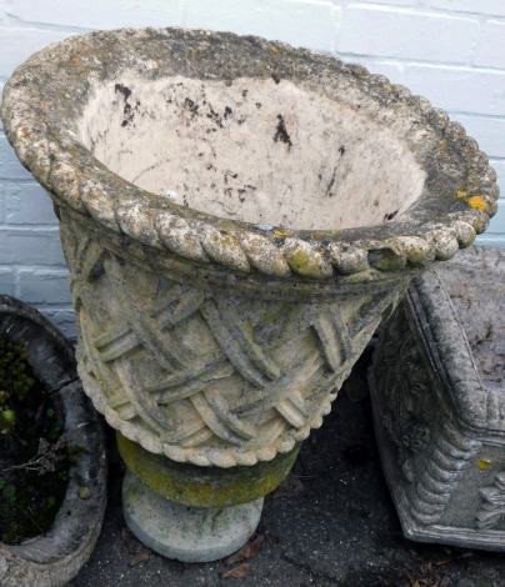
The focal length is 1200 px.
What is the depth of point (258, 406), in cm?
138.0
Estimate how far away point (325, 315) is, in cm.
131.2
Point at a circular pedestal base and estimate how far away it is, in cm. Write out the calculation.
Location: (186, 525)
Opposite edges: (123, 510), (250, 536)
Span in the image = sqrt((250 - 123)**2 + (536 - 510)**2) = 130 px
True span ~ 18.5 cm
Depth = focal length * true span / span in the image = 1200 * 18.5 / 130 = 170.8 cm
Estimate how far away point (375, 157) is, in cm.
152.3
